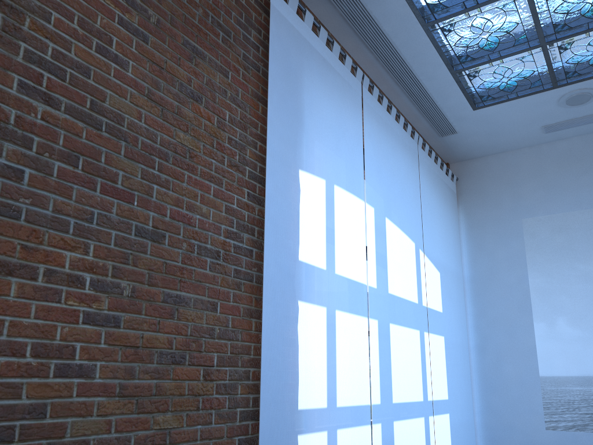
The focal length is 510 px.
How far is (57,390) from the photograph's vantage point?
5.93 feet

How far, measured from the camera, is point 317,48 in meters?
3.74

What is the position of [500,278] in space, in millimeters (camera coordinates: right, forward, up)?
(2406, 6066, -418)

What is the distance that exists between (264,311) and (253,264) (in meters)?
0.28

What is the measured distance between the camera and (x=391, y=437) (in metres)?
3.89

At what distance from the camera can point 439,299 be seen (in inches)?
211

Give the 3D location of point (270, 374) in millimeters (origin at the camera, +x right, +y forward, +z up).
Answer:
(-140, 2730, -700)

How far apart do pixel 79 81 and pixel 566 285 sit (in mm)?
5391

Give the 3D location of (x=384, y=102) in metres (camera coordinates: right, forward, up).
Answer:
(0.81, 4.74, 1.30)

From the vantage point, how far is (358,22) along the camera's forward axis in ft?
13.4

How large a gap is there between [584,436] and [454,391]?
1375 mm

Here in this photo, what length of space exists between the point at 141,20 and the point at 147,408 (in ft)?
5.73

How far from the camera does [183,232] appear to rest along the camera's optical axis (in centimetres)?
244

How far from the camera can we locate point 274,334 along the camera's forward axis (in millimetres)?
2815

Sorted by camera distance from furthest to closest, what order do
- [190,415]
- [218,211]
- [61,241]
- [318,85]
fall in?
[318,85] > [218,211] > [190,415] > [61,241]

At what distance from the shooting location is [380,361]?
3912mm

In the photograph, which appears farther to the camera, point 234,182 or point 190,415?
point 234,182

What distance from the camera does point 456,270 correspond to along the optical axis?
19.7 feet

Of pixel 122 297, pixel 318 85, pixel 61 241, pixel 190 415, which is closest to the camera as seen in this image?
pixel 61 241

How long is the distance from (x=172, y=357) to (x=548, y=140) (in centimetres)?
545

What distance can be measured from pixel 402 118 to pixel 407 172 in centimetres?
55

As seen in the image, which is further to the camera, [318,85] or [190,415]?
[318,85]
